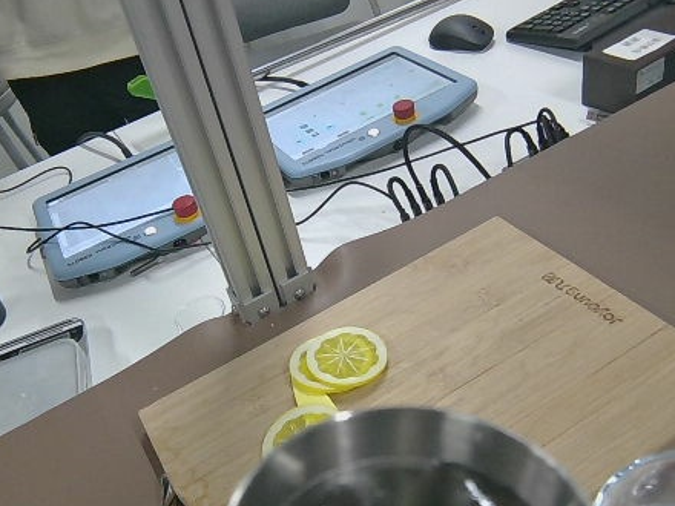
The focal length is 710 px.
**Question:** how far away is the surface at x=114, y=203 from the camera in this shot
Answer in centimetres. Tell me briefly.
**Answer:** Roughly 93.3 centimetres.

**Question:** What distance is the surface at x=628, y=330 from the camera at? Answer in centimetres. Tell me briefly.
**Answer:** Around 47.7 centimetres.

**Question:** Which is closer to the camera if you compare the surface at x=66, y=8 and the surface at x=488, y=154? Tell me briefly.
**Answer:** the surface at x=488, y=154

